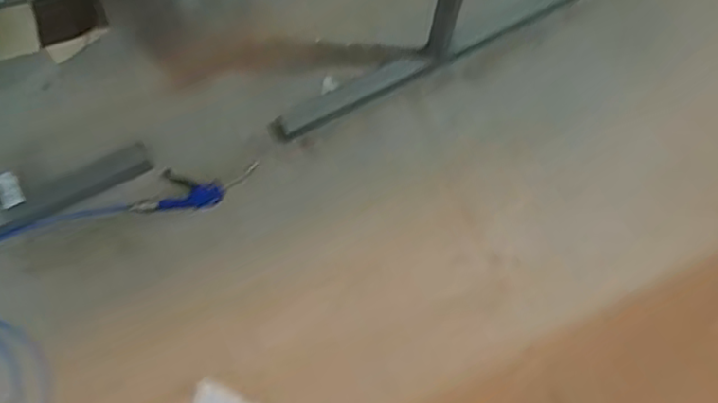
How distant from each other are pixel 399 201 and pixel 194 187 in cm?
46.3

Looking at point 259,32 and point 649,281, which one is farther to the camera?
point 259,32

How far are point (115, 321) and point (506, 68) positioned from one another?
1.027m

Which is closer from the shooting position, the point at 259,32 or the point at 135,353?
the point at 135,353

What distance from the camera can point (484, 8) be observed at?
4.786 feet

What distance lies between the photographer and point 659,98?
138.7cm

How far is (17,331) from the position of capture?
139.1 centimetres

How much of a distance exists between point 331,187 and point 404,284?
26.9cm

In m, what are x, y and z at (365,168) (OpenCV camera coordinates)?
(0.014, -0.073, 1.432)

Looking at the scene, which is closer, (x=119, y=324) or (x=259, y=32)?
(x=119, y=324)

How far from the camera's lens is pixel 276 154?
1.444m

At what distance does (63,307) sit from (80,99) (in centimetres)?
46.3

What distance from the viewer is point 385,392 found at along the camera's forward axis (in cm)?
139.0

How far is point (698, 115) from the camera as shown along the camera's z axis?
54.22 inches

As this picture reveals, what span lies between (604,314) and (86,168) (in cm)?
116.5

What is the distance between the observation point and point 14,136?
1.449m

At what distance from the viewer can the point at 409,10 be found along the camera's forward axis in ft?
4.818

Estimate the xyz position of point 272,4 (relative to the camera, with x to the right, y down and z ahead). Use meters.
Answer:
(-0.208, -0.474, 1.541)

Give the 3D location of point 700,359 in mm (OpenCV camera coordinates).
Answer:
(673, 313, 1267)

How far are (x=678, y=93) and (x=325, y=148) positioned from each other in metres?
0.774

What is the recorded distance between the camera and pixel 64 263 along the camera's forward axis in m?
1.405
